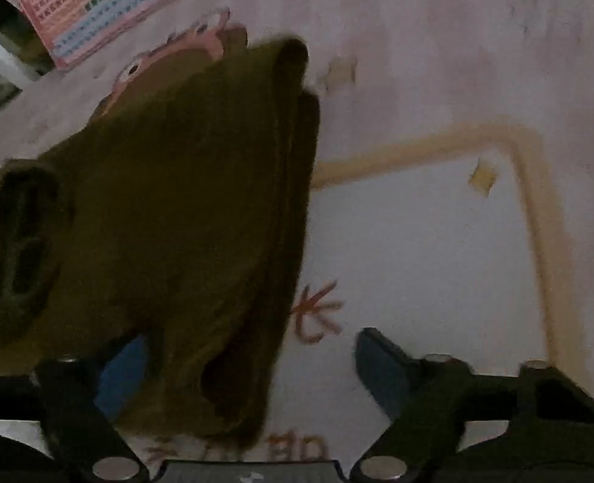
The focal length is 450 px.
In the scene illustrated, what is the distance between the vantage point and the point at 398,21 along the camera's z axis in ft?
0.798

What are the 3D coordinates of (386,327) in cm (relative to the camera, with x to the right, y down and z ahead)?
(3.5, 3.3, 17.1)

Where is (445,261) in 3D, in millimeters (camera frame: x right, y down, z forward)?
(58, 8, 171)

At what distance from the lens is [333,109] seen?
238 mm

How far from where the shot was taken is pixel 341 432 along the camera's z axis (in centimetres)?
16.1

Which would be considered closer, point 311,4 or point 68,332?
point 68,332

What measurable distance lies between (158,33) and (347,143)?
29.9 centimetres

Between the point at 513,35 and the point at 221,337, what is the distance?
20.3cm

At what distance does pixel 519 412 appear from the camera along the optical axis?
0.069m

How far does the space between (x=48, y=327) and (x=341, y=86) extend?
9.14 inches

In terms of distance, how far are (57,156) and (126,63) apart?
0.170 m

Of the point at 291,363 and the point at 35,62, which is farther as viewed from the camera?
the point at 35,62

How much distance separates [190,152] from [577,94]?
19.8 cm

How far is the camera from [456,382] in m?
0.089

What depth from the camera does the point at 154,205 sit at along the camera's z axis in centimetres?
23.9

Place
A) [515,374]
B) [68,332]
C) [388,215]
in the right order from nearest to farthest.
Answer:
[515,374] → [388,215] → [68,332]

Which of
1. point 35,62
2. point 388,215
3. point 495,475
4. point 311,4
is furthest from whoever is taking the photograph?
point 35,62

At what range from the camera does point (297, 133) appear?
224mm

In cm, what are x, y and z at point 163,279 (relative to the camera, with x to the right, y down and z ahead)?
(-6.4, 1.9, 21.2)

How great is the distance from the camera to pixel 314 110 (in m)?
0.236

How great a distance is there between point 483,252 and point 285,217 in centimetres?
8.8

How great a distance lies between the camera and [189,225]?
219 millimetres
